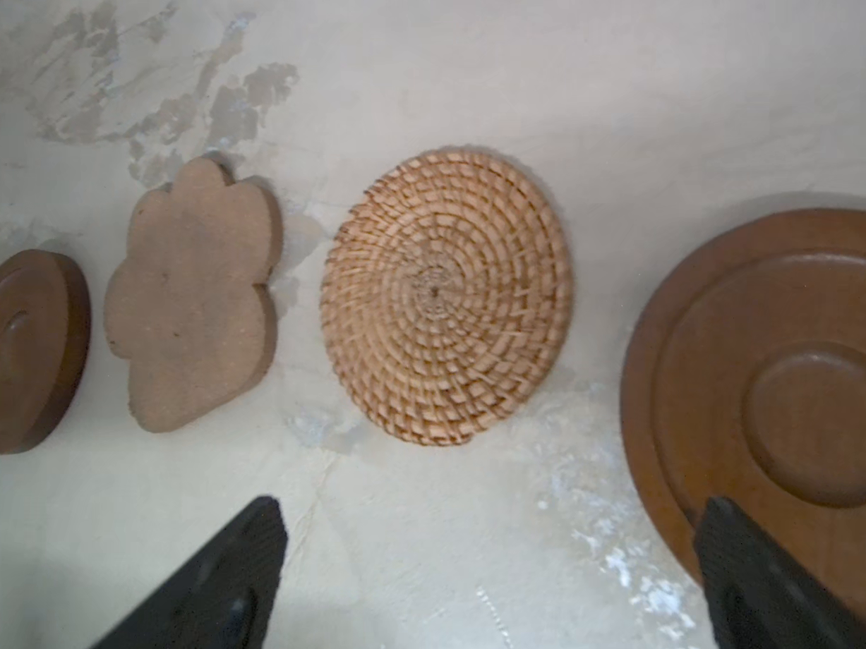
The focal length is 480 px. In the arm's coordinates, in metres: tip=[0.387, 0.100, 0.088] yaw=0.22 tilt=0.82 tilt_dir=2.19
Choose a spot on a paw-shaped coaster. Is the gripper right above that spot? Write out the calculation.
Paw-shaped coaster: at (190, 319)
Going straight down, the gripper lands at: (569, 478)
Gap right in the image ≈ -0.178 m
Gap up in the image ≈ 0.059 m
Image right, in the arm's axes = (cos(yaw), sin(yaw)) = (cos(0.22), sin(0.22)) = (0.976, 0.218)
Image up, in the arm's axes = (-sin(yaw), cos(yaw)) = (-0.218, 0.976)
Move = gap right · image right + gap up · image up = -0.178 · (0.976, 0.218) + 0.059 · (-0.218, 0.976) = (-0.187, 0.019) m
Target = tip + move = (0.387, 0.100) + (-0.187, 0.019) = (0.200, 0.119) m
Length of the move = √((-0.187)² + 0.019²) = 0.188 m
Lined up (within 0.02 m)? 0.188 ≥ 0.02, so no
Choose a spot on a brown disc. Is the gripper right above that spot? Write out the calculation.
Brown disc: at (25, 337)
Going straight down, the gripper lands at: (569, 478)
Gap right in the image ≈ -0.317 m
Gap up in the image ≈ 0.059 m
Image right, in the arm's axes = (cos(yaw), sin(yaw)) = (cos(0.22), sin(0.22)) = (0.976, 0.218)
Image up, in the arm's axes = (-sin(yaw), cos(yaw)) = (-0.218, 0.976)
Move = gap right · image right + gap up · image up = -0.317 · (0.976, 0.218) + 0.059 · (-0.218, 0.976) = (-0.322, -0.012) m
Target = tip + move = (0.387, 0.100) + (-0.322, -0.012) = (0.065, 0.088) m
Length of the move = √((-0.322)² + (-0.012)²) = 0.322 m
Lined up (within 0.02 m)? 0.322 ≥ 0.02, so no
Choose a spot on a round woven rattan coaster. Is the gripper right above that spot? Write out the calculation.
Round woven rattan coaster: at (449, 281)
Going straight down, the gripper lands at: (569, 478)
Gap right in the image ≈ -0.042 m
Gap up in the image ≈ 0.066 m
Image right, in the arm's axes = (cos(yaw), sin(yaw)) = (cos(0.22), sin(0.22)) = (0.976, 0.218)
Image up, in the arm's axes = (-sin(yaw), cos(yaw)) = (-0.218, 0.976)
Move = gap right · image right + gap up · image up = -0.042 · (0.976, 0.218) + 0.066 · (-0.218, 0.976) = (-0.055, 0.055) m
Target = tip + move = (0.387, 0.100) + (-0.055, 0.055) = (0.332, 0.155) m
Length of the move = √((-0.055)² + 0.055²) = 0.078 m
Lined up (within 0.02 m)? 0.078 ≥ 0.02, so no
